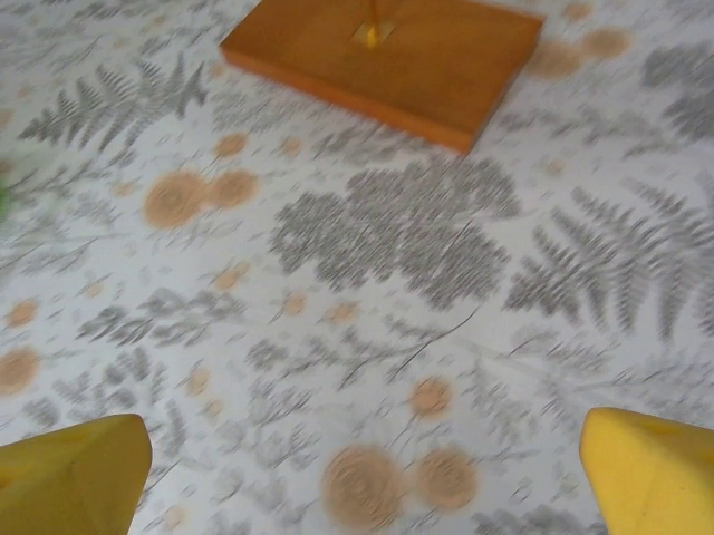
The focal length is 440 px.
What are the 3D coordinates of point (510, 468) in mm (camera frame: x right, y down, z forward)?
(72, 97, 208)

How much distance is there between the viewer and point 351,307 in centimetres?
25.2

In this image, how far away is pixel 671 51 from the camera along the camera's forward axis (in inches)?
11.78

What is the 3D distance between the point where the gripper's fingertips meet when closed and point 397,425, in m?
0.139

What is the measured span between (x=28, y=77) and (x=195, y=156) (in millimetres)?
201

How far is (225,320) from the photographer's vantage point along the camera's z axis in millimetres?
259

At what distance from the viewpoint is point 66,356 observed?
26.2 centimetres

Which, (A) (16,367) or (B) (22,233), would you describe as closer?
(A) (16,367)

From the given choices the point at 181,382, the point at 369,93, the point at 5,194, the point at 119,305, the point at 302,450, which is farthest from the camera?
the point at 5,194

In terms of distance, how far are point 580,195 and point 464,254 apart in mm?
81

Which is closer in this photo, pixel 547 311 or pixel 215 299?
pixel 547 311

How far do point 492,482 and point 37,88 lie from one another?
1.494ft

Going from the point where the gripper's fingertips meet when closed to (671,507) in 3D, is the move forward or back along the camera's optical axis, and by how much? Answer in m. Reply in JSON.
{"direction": "back", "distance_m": 0.025}

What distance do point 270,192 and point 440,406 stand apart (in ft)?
0.567

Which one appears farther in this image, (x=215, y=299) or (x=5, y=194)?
(x=5, y=194)

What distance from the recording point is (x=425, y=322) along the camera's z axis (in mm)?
243

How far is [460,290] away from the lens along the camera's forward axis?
248 millimetres

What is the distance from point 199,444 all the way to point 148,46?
334mm

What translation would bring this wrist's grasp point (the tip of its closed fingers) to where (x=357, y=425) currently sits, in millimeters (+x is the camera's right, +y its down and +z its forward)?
(-3, 46, 132)

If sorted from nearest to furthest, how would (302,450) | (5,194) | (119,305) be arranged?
1. (302,450)
2. (119,305)
3. (5,194)

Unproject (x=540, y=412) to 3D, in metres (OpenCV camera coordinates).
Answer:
(0.090, 0.073, 0.217)

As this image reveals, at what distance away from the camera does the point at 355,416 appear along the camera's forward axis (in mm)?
227

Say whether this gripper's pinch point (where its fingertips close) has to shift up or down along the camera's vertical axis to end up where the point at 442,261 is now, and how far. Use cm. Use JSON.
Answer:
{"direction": "up", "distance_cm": 3.9}

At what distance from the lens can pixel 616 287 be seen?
0.779 ft

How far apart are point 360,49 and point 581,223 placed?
19.3cm

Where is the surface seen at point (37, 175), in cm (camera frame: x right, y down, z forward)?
(-24.6, -7.0, 32.7)

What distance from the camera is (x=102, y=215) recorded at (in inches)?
11.93
